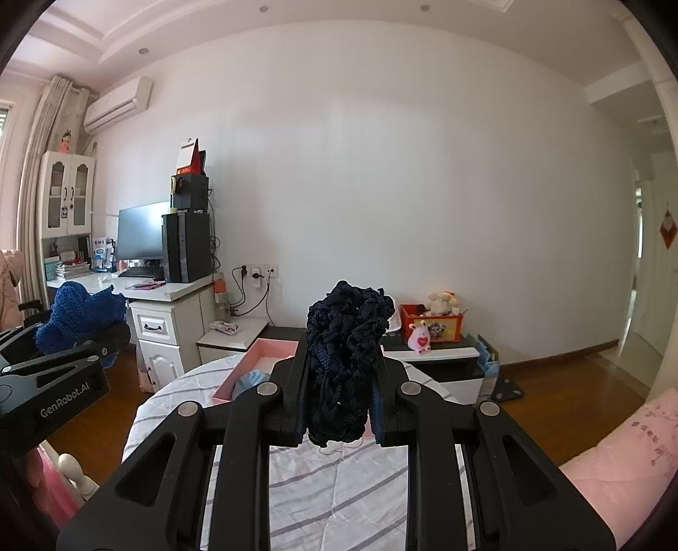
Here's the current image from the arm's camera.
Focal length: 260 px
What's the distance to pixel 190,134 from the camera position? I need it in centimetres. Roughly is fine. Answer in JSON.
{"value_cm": 141}
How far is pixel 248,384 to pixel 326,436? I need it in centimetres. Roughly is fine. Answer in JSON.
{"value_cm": 39}
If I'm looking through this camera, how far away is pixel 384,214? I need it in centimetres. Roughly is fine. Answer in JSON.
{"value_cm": 145}
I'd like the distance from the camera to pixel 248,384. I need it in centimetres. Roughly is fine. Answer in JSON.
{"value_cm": 42}
